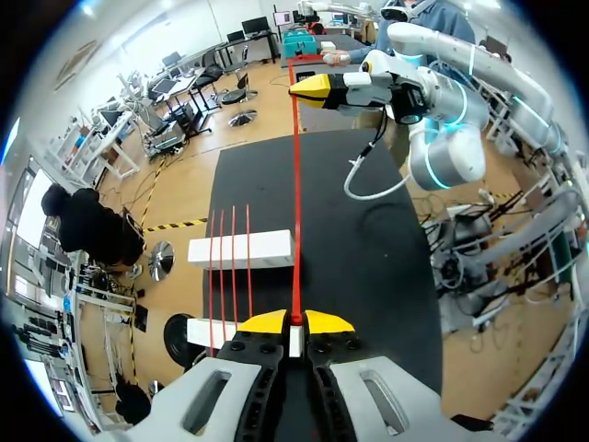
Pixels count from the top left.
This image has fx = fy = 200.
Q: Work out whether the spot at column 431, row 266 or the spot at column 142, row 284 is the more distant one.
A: The spot at column 142, row 284.
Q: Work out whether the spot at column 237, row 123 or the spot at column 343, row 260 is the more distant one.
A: The spot at column 237, row 123.
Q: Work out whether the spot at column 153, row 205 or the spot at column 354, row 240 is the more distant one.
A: The spot at column 153, row 205.
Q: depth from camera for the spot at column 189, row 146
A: Approx. 2.07 m.
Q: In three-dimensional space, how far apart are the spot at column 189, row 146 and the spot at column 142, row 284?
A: Approx. 1.75 m.
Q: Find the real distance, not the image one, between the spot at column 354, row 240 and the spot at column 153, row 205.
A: Approx. 2.20 m.
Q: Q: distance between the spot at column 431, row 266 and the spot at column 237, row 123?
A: Approx. 2.44 m.
